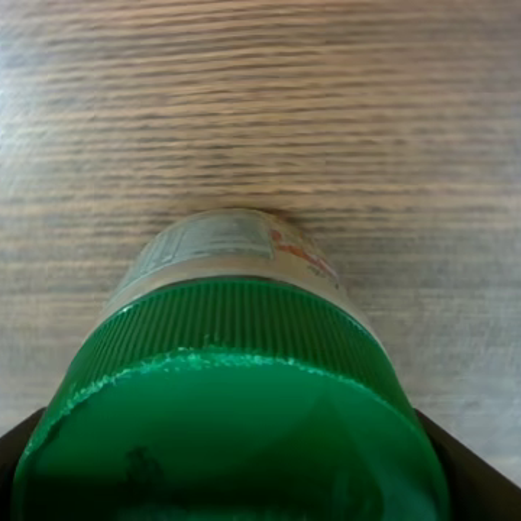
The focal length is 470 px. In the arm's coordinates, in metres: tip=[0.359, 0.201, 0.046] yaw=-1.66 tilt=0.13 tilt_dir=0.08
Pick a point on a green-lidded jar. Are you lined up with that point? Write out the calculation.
Green-lidded jar: pixel (230, 414)
Going straight down, the gripper lands at: (232, 314)
Error right in the image ~ 0.002 m
Error up in the image ~ 0.023 m, ignoring height (the point only appears below the landing spot because of the viewpoint)
Image right, in the arm's axes = (cos(yaw), sin(yaw)) = (cos(-1.66), sin(-1.66)) = (-0.089, -0.996)
Image up, in the arm's axes = (-sin(yaw), cos(yaw)) = (0.996, -0.089)
Move = error right * image right + error up * image up = 0.002 * (-0.089, -0.996) + 0.023 * (0.996, -0.089) = (0.023, -0.004) m
Goal = tip + move = (0.359, 0.201) + (0.023, -0.004) = (0.382, 0.197) m
Length of the move = sqrt(0.023**2 + (-0.004)**2) = 0.023 m
Lined up (within 0.02 m)? 0.023 >= 0.02, so no
